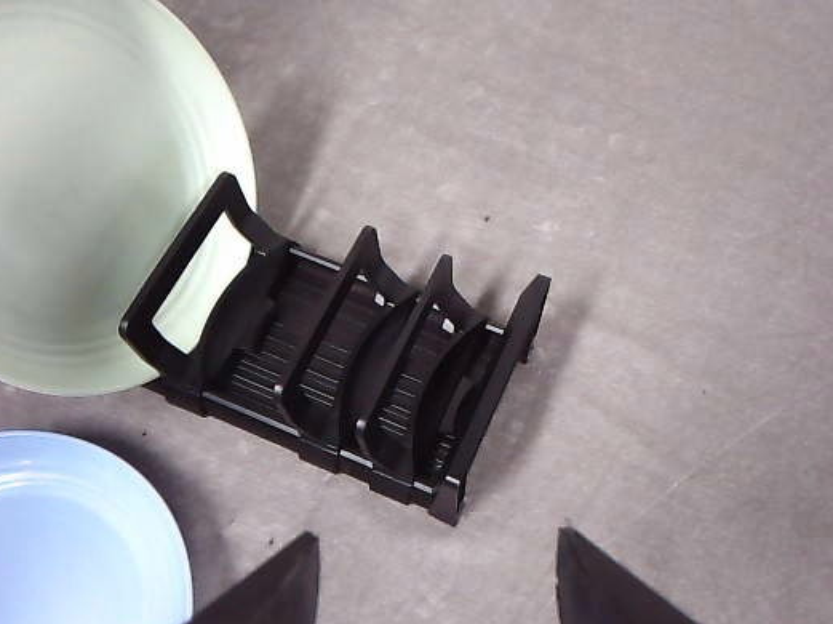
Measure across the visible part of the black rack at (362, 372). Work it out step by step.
True span ≈ 17.9 cm
Edges: (162, 258), (497, 400)
Apparent span = sqrt((497 - 162)^2 + (400 - 258)^2) = 364 px
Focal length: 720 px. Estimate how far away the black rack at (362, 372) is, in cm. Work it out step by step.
Depth = focal length * true span / apparent span = 720 * 17.9 / 364 = 35.4 cm
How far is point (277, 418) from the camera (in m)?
0.38
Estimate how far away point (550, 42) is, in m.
0.52
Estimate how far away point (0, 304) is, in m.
0.33
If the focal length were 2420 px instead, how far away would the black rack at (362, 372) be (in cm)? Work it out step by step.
Depth = focal length * true span / apparent span = 2420 * 17.9 / 364 = 119.0 cm
